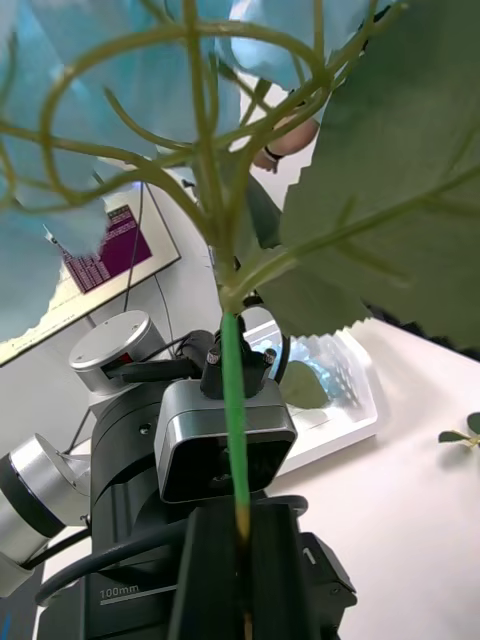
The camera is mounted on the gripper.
Prompt: depth from camera for point (188, 236)
In inches, please. No need to be exact. Don't use digits.
Response: eighty-two inches

Prompt: Depth of point (128, 297) from the viewer (inches)? No need to be exact. Don't use digits.
Response: seventy-nine inches

Prompt: Estimate depth: point (346, 449). In inches, please. No need to be exact. Don't use digits.
Response: twenty-two inches

Prompt: From point (145, 556), how far is point (128, 297) (inches)? No need to be exact. Don't use digits.
Response: seventy-six inches

Prompt: What is the distance between the camera and point (145, 556) (inches)? No need to be exact. Don't use digits.
Response: six inches

Prompt: For this image, is the camera closer to point (154, 615) or not, when compared with point (377, 418)? Write 1 for yes and 0 for no.
Response: 1

Prompt: Roughly how far is point (154, 615) from point (346, 449) in the actual scene (inches)? No need to be exact. Don't use digits.
Response: nineteen inches

